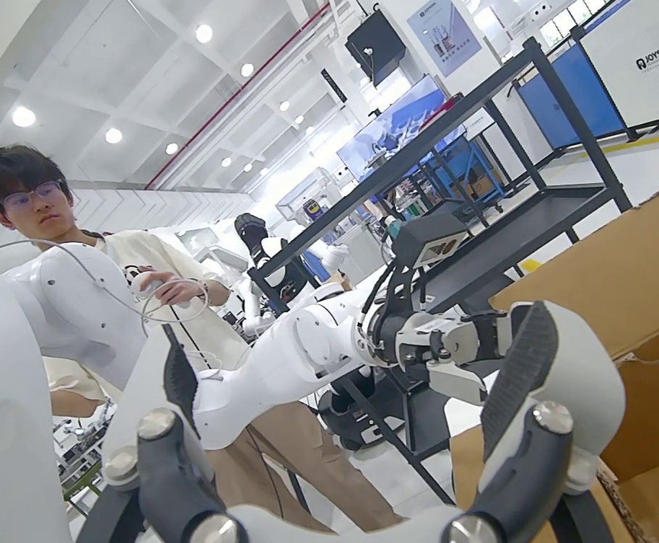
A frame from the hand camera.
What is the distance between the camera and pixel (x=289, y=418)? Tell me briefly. Close to 86.9 centimetres.
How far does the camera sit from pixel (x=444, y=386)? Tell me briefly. The camera is 26.8 centimetres from pixel (x=444, y=386).
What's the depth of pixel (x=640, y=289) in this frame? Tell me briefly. It's about 34.0 centimetres away.
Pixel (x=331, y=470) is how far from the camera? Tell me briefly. I'd say 87.8 centimetres.
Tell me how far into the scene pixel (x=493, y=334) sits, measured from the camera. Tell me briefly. I'd say 31.6 centimetres.
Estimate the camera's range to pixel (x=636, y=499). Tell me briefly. The depth is 31.6 centimetres.
